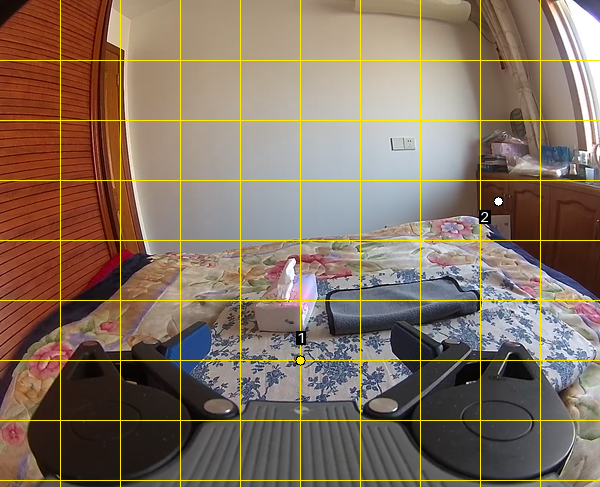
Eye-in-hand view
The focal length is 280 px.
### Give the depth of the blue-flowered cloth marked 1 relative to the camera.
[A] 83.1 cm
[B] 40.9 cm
B

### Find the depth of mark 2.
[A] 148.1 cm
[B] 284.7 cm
A

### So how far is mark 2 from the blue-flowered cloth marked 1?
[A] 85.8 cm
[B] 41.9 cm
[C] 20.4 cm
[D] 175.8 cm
D

